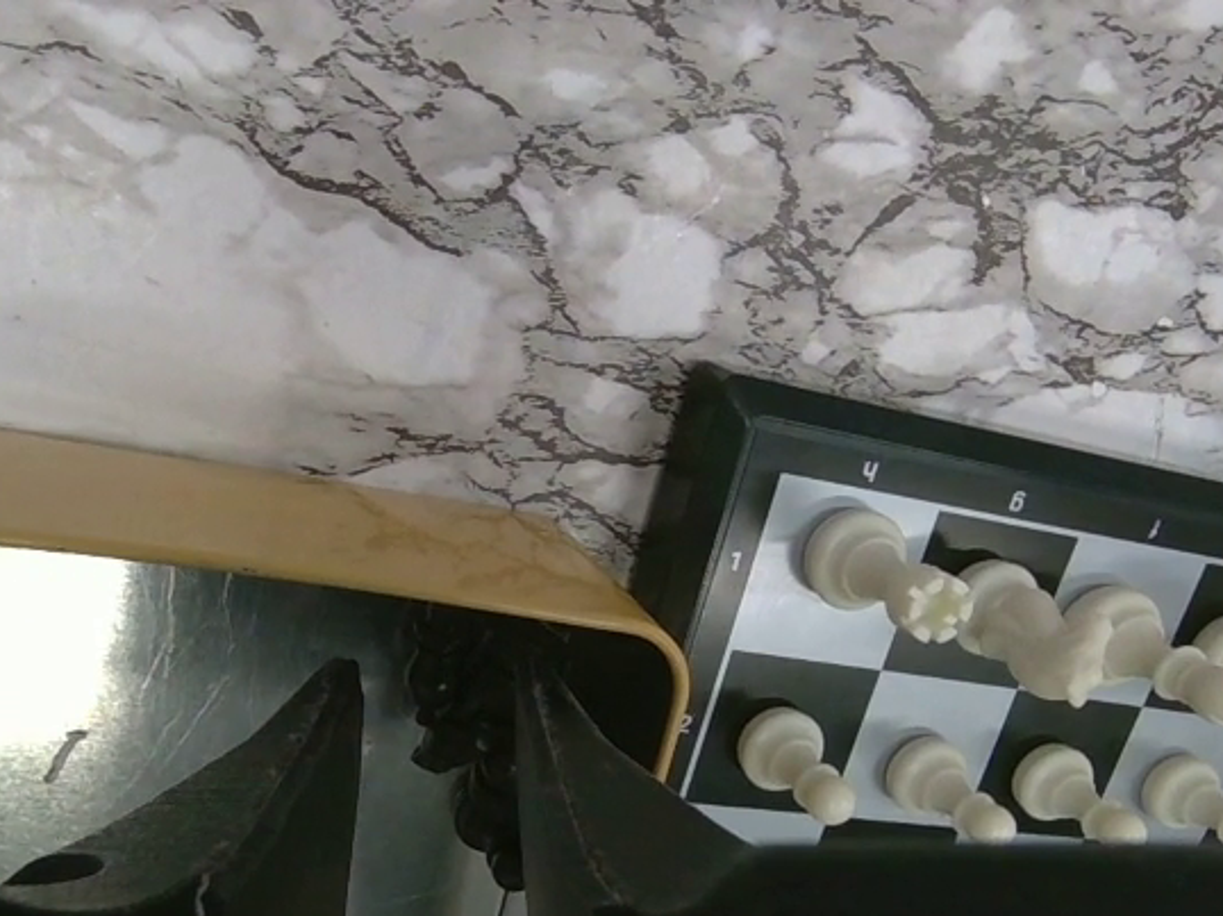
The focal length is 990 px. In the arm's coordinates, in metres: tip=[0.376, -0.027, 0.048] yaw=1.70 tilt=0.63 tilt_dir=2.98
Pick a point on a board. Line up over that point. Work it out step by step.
Board: pixel (785, 455)
Going straight down, the gripper lands at: (418, 639)
Gap right in the picture: about 0.061 m
Gap up in the picture: about 0.030 m
Picture right, in the arm's axes = (cos(yaw), sin(yaw)) = (cos(1.70), sin(1.70)) = (-0.129, 0.992)
Picture up, in the arm's axes = (-sin(yaw), cos(yaw)) = (-0.992, -0.129)
Move = gap right * picture right + gap up * picture up = 0.061 * (-0.129, 0.992) + 0.030 * (-0.992, -0.129) = (-0.038, 0.057) m
New position = tip + move = (0.376, -0.027) + (-0.038, 0.057) = (0.338, 0.030) m
Distance to move = sqrt((-0.038)^2 + 0.057^2) = 0.069 m
Lined up before moving (within 0.02 m)? 0.069 >= 0.02, so no
